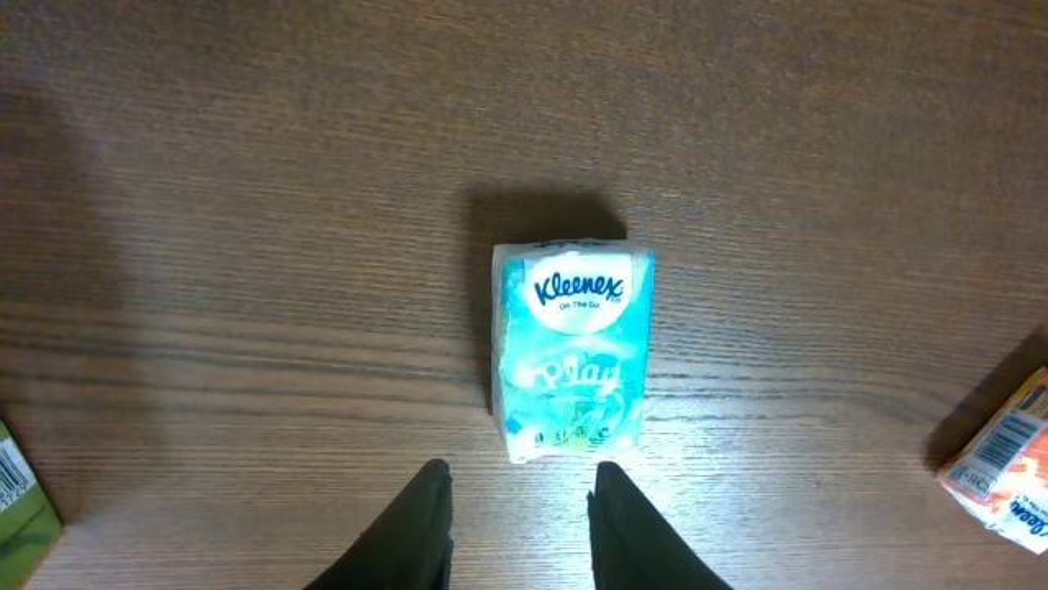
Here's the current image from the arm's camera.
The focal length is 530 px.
Operator: For the orange packet, the stationary target, which direction must the teal Kleenex tissue pack be moved horizontally in the image?
Robot: right
Operator: Is the teal Kleenex tissue pack thinner than 4 cm in width?
Robot: no
Operator: Judging by the image, which way, down or up, should the teal Kleenex tissue pack go to reach the orange packet?
Robot: down
